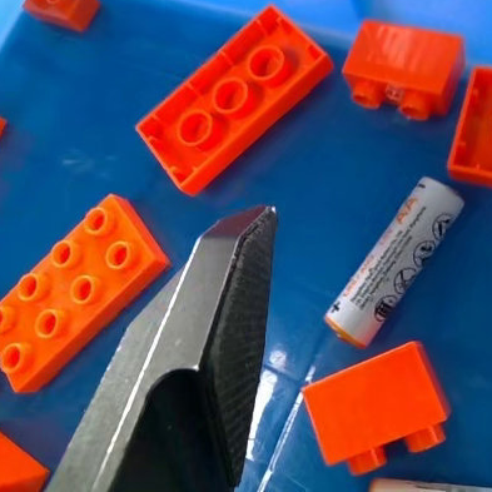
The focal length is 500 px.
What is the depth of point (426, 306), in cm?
13.7
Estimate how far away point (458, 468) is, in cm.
12.1
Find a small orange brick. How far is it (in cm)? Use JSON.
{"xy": [377, 404], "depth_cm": 12.0}
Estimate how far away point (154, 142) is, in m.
0.17
